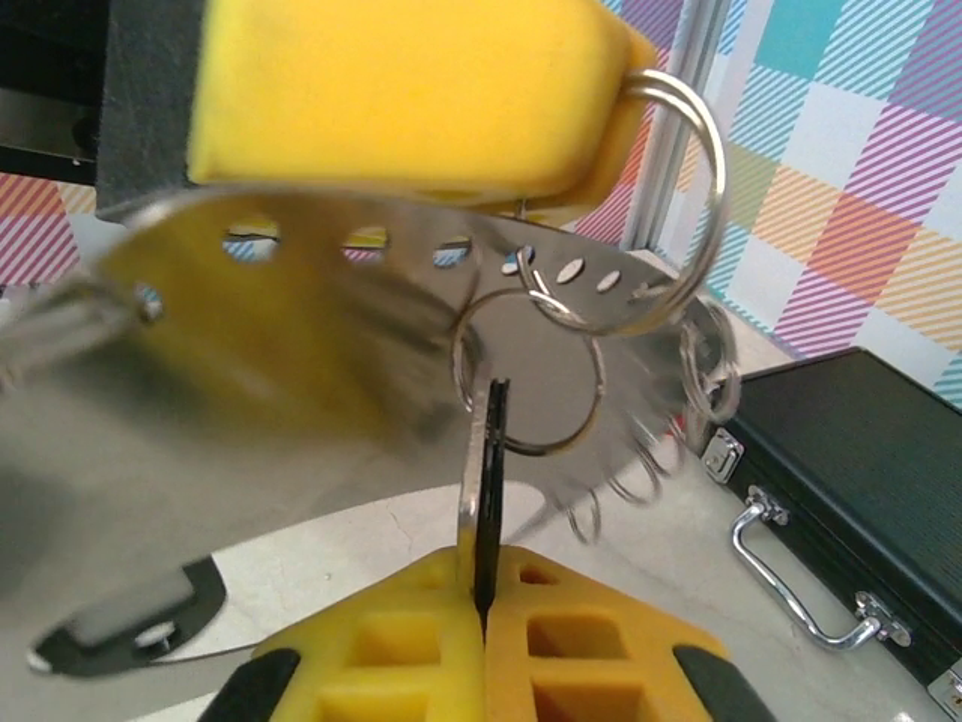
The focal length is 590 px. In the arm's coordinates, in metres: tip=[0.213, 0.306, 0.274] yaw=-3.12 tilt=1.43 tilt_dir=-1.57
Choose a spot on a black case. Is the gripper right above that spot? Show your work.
Black case: at (853, 447)
Where the gripper would land: (483, 586)
Offset right in the image ≈ 0.302 m
Offset up in the image ≈ 0.265 m
Image right, in the arm's axes = (cos(yaw), sin(yaw)) = (cos(-3.12), sin(-3.12)) = (-1.000, -0.022)
Image up, in the arm's axes = (-sin(yaw), cos(yaw)) = (0.022, -1.000)
Move = offset right × image right + offset up × image up = 0.302 × (-1.000, -0.022) + 0.265 × (0.022, -1.000) = (-0.296, -0.272) m
New position = tip + move = (0.213, 0.306) + (-0.296, -0.272) = (-0.083, 0.034) m
Length of the move = √((-0.296)² + (-0.272)²) = 0.402 m
Lined up (within 0.02 m)? 0.402 ≥ 0.02, so no
